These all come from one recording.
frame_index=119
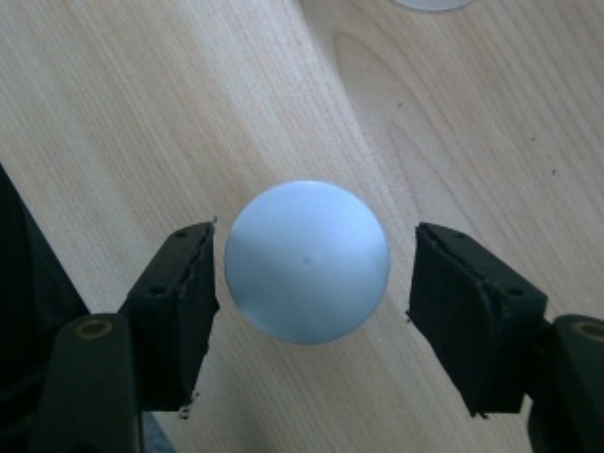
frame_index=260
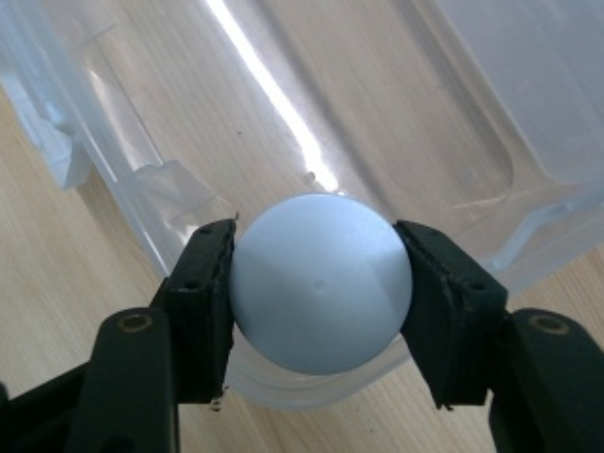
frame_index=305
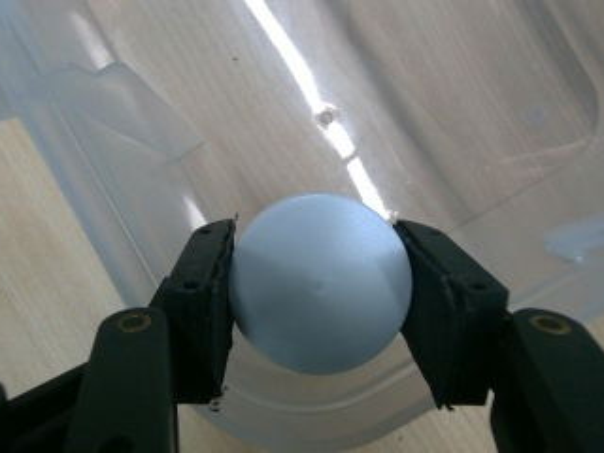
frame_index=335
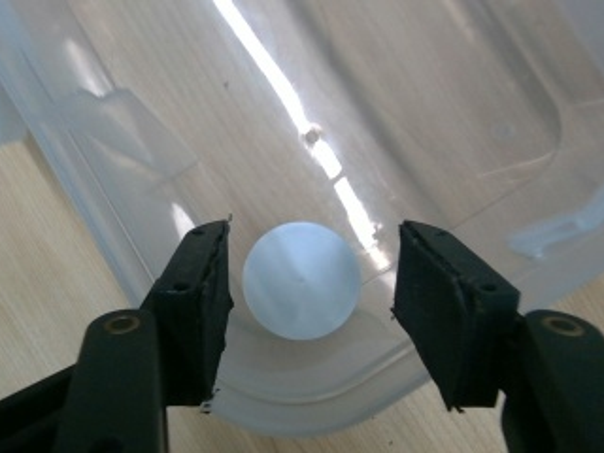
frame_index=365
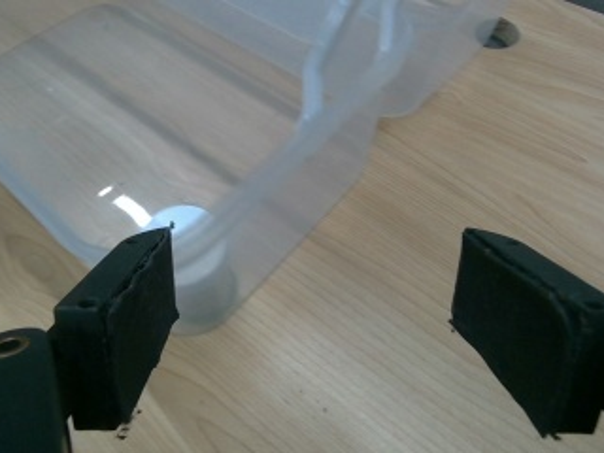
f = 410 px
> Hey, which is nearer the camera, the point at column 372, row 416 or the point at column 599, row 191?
The point at column 372, row 416.
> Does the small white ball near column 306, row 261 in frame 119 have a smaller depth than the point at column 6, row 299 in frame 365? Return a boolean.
True
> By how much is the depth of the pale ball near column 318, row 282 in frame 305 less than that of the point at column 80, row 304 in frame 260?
14.5 centimeters.
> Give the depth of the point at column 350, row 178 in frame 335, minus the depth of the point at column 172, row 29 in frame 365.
-15.8 centimeters.
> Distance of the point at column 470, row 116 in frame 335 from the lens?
About 20.0 centimeters.
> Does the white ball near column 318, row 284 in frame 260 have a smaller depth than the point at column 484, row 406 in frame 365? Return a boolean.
True
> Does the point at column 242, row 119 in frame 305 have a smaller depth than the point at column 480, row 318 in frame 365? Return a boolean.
False
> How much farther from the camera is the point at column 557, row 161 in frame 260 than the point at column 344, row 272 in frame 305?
16.3 centimeters.
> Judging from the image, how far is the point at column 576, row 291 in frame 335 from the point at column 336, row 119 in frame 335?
About 13.9 centimeters.
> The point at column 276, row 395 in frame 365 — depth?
About 20.3 centimeters.
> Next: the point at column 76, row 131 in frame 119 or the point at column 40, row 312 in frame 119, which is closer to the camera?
The point at column 76, row 131 in frame 119.
